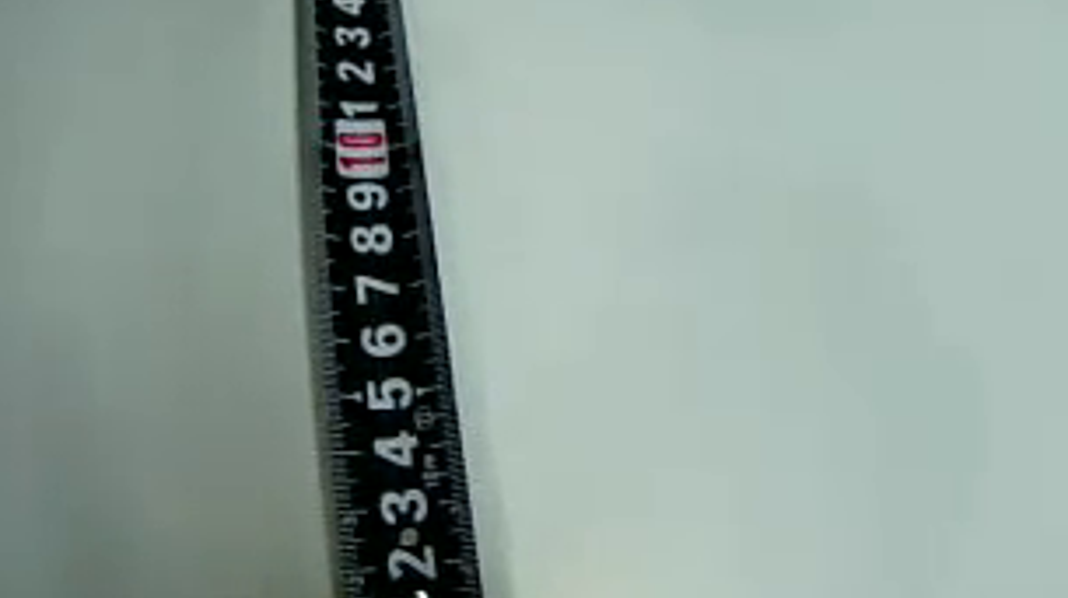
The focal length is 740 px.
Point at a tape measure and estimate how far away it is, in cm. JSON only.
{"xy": [397, 484], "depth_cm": 11.6}
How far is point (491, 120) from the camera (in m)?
0.160
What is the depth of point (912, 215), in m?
0.152
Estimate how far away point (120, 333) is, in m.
0.143
